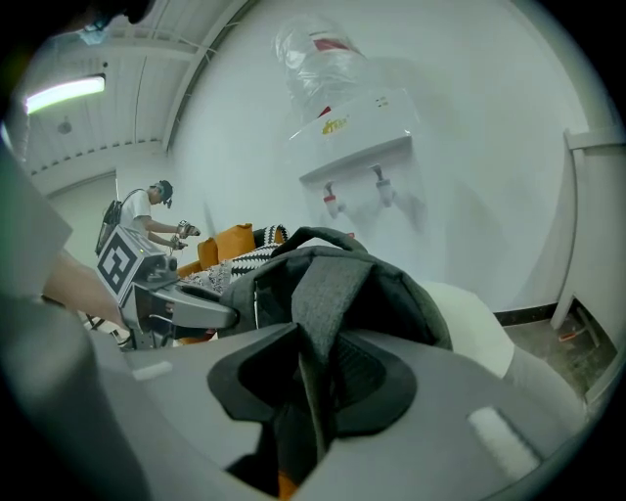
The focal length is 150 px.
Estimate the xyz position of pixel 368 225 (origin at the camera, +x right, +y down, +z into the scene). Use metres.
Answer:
(0.118, -0.050, 0.297)

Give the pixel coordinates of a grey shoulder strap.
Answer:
(328, 285)

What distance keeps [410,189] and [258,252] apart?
0.609 meters

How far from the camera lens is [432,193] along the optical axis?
0.202 m

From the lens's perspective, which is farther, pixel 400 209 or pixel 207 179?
pixel 207 179

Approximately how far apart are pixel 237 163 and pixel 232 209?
371 millimetres

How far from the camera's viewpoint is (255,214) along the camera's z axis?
957 millimetres

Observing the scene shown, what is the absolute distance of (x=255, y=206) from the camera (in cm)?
93.3

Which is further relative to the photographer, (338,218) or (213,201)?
(213,201)

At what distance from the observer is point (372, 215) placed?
0.284 meters

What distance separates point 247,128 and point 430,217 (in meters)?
1.096

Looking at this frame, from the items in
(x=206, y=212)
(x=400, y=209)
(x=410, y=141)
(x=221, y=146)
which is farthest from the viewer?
(x=206, y=212)

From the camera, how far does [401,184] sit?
226 millimetres

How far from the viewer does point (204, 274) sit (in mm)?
470

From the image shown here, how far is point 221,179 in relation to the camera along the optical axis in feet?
3.523

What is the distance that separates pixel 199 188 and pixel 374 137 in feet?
6.318

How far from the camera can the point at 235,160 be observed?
2.978 ft

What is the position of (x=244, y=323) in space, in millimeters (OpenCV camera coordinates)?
(-86, 94, 165)
